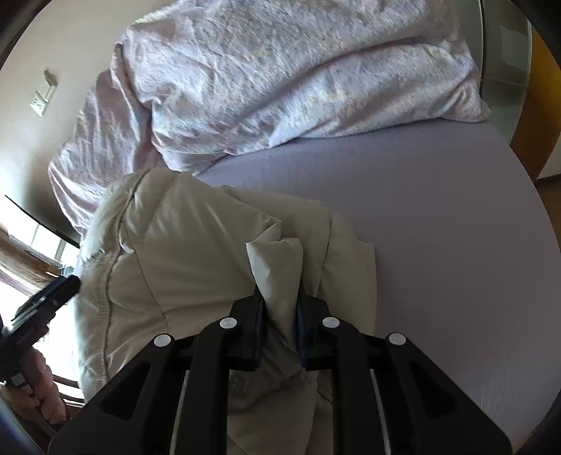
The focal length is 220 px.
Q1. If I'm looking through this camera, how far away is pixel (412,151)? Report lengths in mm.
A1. Looks like 228 mm.

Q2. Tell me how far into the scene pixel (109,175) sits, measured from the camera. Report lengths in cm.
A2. Estimated at 31.7 cm.

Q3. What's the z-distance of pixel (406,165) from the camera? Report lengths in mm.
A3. About 225 mm.

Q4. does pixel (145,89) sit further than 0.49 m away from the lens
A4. No

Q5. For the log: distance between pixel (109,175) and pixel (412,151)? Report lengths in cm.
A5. About 51.5 cm.

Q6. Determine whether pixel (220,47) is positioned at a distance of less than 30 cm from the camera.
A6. Yes

